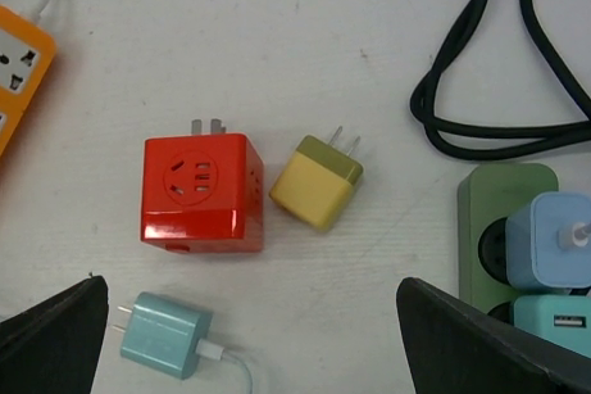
If you crop this photo a little at a time from the bottom edge, which of the green power strip or the teal USB plug at 567,321 gets cut off first? Answer: the teal USB plug
Sweeping the teal USB plug at 567,321 away from the red cube socket means moving it which way in the image, left or right? Answer: right
Would choosing the green power strip be an error if the request was for whichever of the green power strip and the red cube socket is further right in the image? Answer: no
Would panning the wrist camera slightly left bring the green power strip nearer the image centre? Answer: no
Which side of the teal USB plug at 567,321 needs a block so the yellow plug at 316,184 can't slide sideways into it, left or right, from the camera's view? Answer: left
